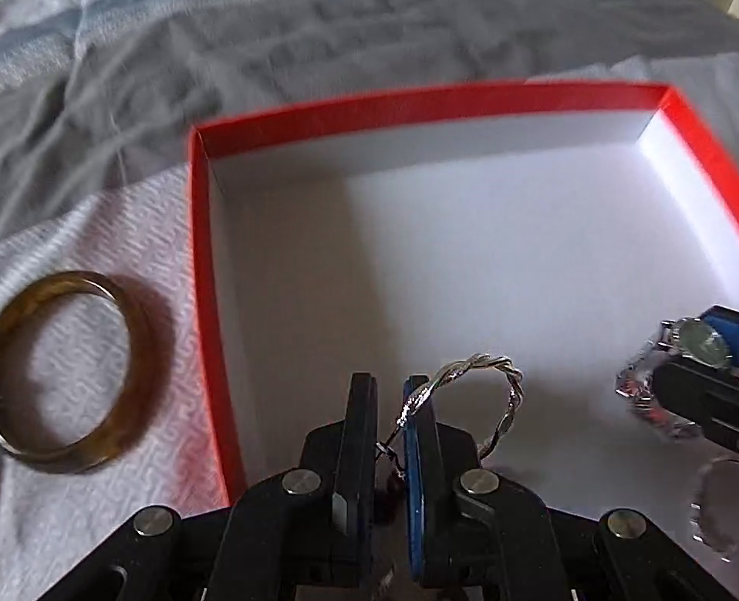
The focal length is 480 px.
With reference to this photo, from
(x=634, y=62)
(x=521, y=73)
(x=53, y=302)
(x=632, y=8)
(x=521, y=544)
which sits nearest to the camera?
(x=521, y=544)

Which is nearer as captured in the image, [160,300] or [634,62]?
[160,300]

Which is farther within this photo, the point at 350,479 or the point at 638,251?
the point at 638,251

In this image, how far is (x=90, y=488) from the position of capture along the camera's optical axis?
0.123m

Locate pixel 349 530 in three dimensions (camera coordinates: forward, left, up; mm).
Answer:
(74, 4, -39)

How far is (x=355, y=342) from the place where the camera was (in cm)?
15.2

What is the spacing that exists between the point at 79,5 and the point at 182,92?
206 millimetres

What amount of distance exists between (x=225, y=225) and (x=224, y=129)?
36 mm

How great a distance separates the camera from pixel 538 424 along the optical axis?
0.142 metres

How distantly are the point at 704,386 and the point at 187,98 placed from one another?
24.7cm

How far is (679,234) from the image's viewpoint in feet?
0.587

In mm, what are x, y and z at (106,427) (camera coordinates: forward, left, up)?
(130, 83, -41)

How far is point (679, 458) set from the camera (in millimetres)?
136

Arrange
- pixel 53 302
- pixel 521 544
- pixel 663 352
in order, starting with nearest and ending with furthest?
pixel 521 544 < pixel 663 352 < pixel 53 302

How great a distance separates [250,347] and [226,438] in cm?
4.5

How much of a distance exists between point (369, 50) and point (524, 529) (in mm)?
243

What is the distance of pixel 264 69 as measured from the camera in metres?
0.224

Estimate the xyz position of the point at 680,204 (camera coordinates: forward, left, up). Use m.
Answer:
(0.182, -0.144, 0.042)

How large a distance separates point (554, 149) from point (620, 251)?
56 millimetres

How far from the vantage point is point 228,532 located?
0.067 meters

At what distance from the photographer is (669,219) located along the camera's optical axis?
18.3cm

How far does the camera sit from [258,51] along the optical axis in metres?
0.233

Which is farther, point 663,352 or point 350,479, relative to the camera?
point 663,352
